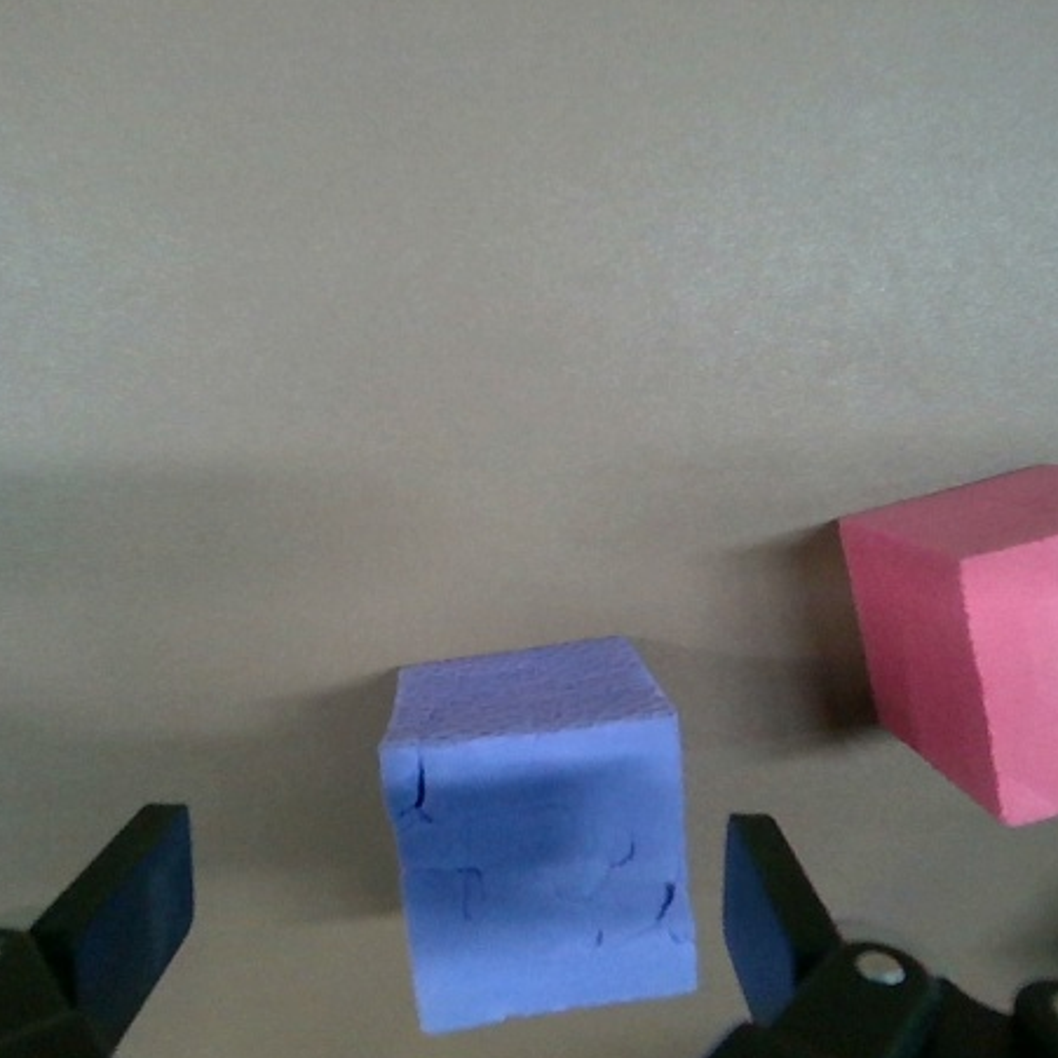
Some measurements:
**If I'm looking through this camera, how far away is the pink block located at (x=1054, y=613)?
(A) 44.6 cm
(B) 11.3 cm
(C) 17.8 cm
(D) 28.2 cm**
C

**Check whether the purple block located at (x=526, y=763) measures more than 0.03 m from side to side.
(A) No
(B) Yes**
B

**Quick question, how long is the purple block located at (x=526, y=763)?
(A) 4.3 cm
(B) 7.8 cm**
B

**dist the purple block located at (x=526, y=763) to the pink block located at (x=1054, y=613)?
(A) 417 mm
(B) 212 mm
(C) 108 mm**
C

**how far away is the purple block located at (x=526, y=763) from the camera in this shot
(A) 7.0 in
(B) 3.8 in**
A

